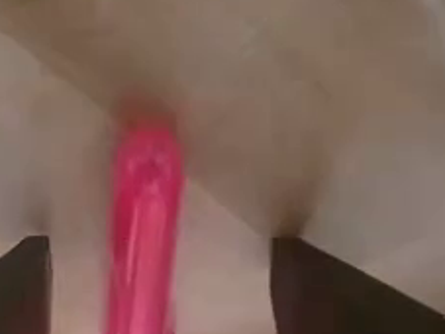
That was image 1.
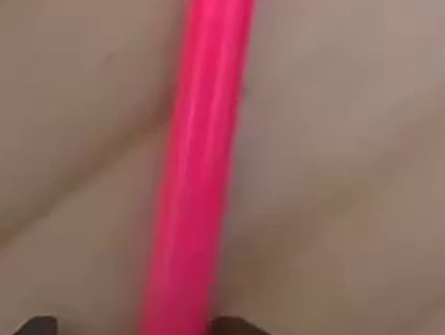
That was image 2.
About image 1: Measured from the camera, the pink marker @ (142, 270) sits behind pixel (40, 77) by 2.2 centimetres.
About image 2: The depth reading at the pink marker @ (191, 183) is 10.1 centimetres.
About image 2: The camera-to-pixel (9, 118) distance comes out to 10.5 centimetres.
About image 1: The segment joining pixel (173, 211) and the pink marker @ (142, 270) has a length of 1.3 centimetres.
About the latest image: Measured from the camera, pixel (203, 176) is 10.1 centimetres away.
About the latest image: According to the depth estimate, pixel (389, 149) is 11.6 centimetres from the camera.
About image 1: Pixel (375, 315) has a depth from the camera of 8.1 centimetres.
